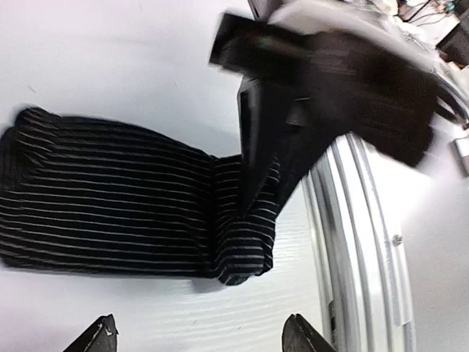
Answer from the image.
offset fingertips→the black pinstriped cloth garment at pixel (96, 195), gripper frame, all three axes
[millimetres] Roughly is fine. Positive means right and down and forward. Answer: (-68, -9, 94)
